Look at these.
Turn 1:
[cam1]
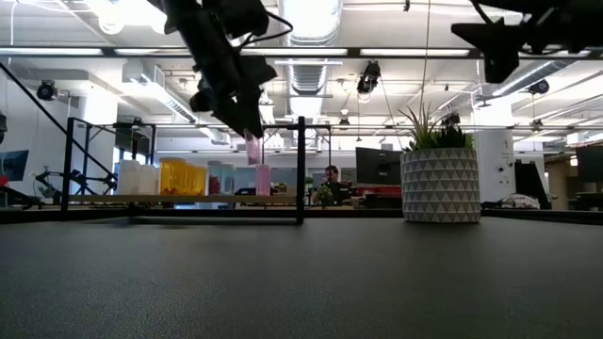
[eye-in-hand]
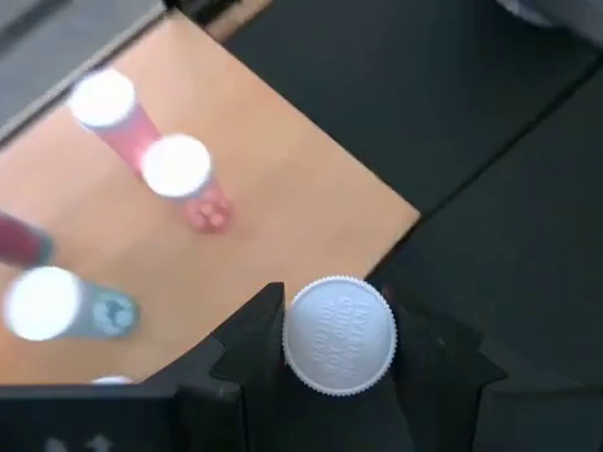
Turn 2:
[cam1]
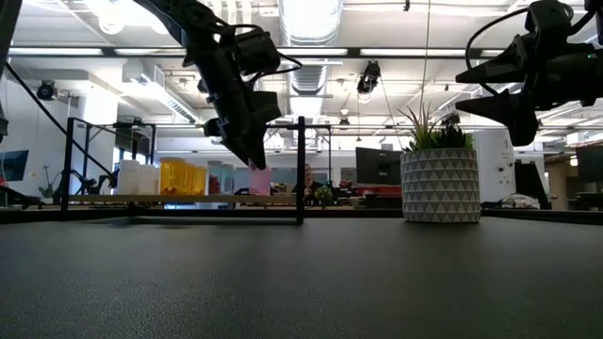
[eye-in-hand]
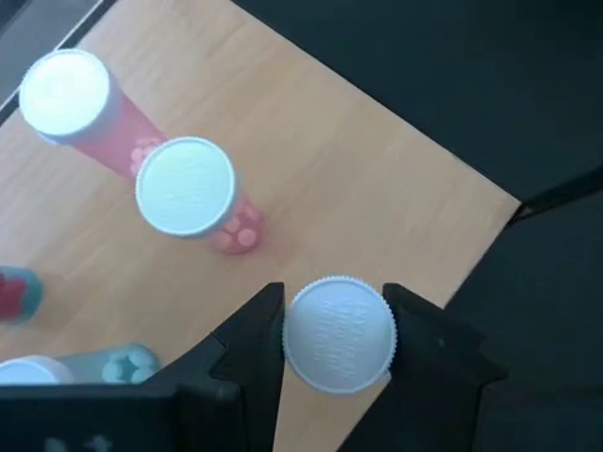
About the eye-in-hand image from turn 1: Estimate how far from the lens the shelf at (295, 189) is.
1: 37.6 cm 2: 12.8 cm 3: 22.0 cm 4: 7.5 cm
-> 3
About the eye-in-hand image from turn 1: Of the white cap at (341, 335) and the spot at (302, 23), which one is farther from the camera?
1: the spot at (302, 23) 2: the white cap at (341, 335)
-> 1
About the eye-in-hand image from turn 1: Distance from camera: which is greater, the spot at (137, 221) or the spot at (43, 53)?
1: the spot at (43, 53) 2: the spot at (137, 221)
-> 1
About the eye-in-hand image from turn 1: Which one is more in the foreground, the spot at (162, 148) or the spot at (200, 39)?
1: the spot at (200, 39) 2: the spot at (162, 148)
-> 2
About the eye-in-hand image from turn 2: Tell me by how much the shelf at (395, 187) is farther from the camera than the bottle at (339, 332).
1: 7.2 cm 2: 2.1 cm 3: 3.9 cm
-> 1
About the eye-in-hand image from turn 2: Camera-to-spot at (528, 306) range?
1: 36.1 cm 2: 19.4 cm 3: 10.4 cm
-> 2
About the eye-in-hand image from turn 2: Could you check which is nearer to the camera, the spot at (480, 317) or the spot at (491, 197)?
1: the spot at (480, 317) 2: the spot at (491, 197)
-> 2
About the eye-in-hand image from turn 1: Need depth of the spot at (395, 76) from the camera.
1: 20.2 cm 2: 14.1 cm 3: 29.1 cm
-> 3
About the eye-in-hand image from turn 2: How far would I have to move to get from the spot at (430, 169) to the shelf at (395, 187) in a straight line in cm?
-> 1.6 cm
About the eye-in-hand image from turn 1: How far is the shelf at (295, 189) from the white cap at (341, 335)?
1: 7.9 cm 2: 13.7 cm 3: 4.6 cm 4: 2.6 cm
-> 2
